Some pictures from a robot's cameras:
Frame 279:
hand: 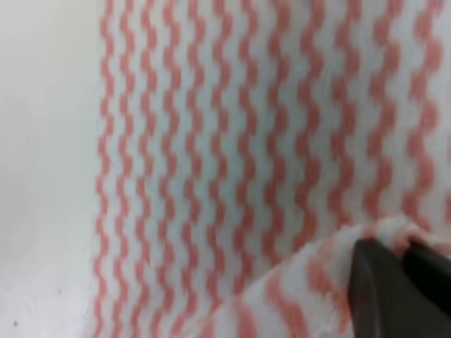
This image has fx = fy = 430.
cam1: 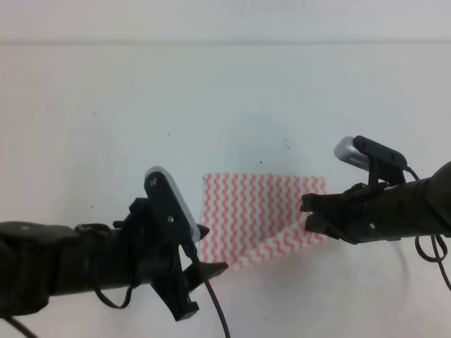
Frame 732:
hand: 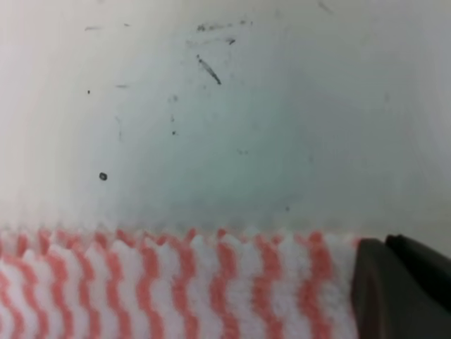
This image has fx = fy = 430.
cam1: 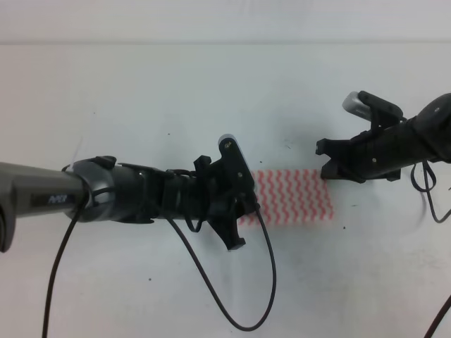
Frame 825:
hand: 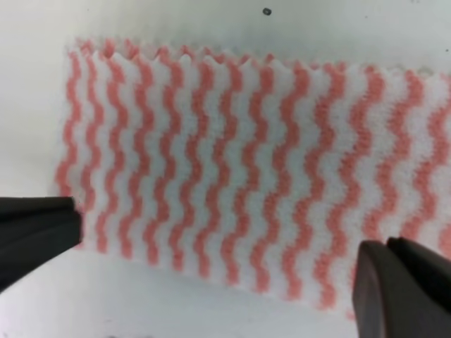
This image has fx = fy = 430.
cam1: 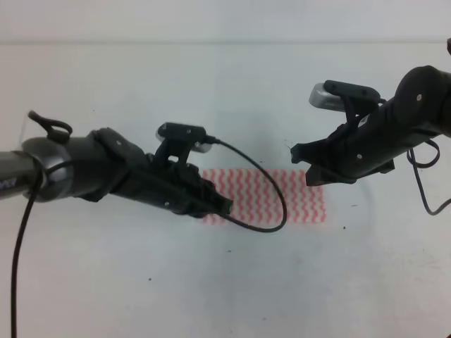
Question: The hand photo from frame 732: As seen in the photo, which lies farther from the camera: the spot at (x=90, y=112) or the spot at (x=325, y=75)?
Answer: spot at (x=90, y=112)

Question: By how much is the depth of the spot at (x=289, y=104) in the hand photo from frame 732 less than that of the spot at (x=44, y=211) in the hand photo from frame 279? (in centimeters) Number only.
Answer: 12.3

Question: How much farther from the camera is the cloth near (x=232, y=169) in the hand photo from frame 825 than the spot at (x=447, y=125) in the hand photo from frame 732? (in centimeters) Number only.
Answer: 8.0

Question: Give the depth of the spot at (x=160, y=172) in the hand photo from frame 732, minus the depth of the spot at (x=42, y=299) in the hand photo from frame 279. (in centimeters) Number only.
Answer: -10.1

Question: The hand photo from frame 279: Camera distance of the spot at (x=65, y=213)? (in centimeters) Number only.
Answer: 25.2

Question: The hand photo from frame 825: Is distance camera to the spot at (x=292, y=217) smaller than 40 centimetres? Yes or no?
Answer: yes

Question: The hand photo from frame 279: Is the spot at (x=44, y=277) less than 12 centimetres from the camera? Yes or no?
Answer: no

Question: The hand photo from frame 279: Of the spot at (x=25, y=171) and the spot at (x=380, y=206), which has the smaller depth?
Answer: spot at (x=380, y=206)

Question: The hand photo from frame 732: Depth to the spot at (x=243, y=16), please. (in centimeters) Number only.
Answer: 14.5

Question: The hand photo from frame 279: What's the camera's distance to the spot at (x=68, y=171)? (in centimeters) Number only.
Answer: 25.1

